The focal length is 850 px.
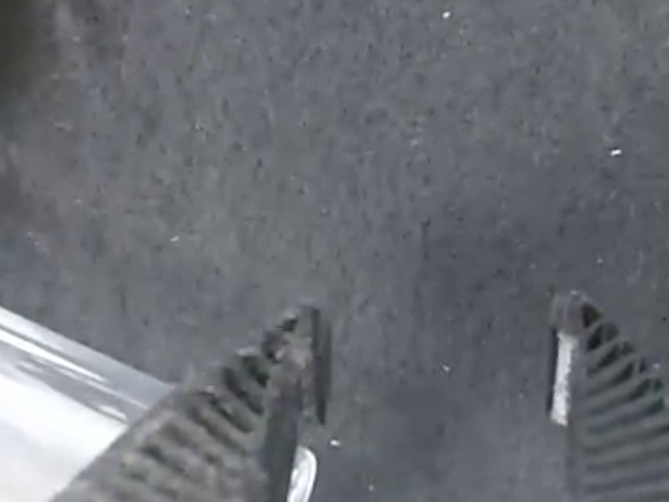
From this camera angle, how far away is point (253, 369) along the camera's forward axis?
0.375ft

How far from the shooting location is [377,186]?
15.1 cm

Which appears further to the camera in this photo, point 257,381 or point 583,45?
point 583,45

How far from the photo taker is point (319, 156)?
0.150 metres

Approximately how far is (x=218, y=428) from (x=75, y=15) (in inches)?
3.23

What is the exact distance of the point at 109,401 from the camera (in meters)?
0.163

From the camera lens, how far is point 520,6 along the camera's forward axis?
14.5cm

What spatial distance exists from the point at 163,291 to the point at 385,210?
43 millimetres

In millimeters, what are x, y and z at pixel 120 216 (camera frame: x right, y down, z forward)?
(-38, -6, 155)

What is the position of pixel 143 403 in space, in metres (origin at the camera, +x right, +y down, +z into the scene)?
(-0.035, 0.028, 0.163)

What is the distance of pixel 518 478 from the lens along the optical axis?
0.158 meters

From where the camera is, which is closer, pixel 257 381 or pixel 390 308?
pixel 257 381

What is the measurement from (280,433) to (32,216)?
73 millimetres

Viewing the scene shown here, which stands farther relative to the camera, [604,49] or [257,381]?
[604,49]

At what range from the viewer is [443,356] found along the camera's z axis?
0.510 feet

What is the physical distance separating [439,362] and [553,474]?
0.030 m

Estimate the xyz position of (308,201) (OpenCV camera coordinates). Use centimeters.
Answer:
(-0.5, -0.9, 15.2)

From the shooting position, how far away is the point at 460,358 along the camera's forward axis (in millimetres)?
155

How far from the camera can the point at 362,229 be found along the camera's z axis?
0.152 m

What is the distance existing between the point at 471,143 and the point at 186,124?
50 mm

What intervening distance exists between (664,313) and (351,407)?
0.060 metres
